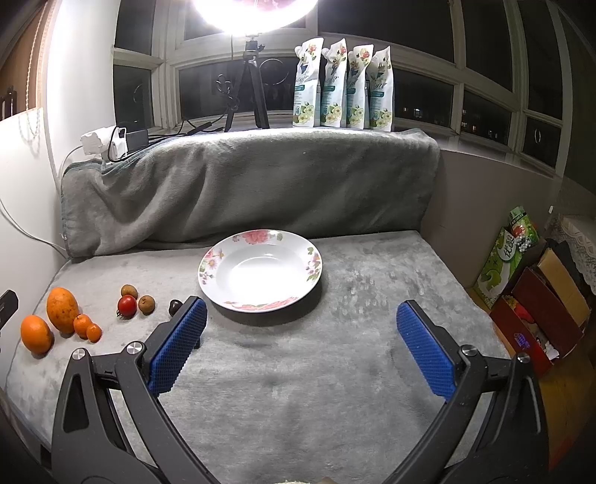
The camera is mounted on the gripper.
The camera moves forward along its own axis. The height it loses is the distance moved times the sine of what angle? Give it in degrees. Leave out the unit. 34
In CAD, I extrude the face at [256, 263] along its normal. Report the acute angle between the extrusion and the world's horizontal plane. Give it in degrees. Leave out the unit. 82
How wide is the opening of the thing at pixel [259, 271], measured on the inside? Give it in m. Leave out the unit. 0.16
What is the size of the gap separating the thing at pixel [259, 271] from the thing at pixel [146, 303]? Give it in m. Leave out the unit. 0.08
